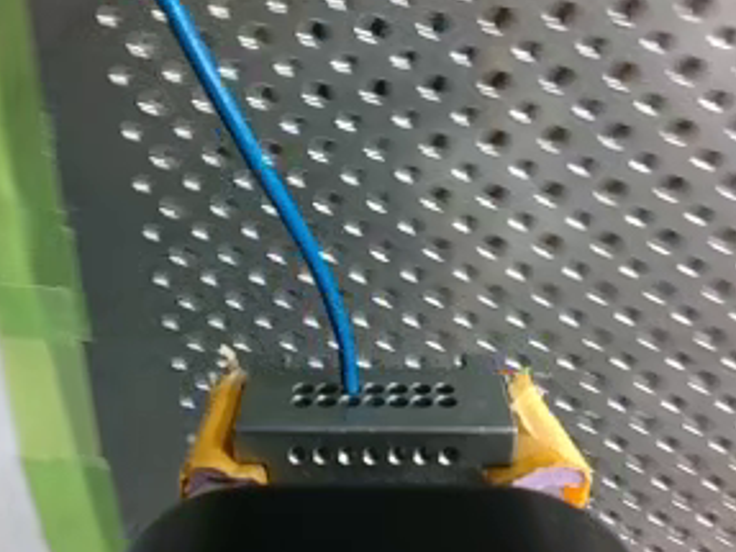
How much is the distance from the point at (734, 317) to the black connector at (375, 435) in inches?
8.8 in
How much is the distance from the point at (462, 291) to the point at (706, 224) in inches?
3.5 in
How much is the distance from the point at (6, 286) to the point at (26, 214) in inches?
1.5 in
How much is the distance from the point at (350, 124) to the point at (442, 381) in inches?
6.7 in
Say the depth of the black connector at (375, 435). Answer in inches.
4.4 in
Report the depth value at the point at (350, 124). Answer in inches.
10.8 in
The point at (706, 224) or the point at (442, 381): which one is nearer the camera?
the point at (442, 381)
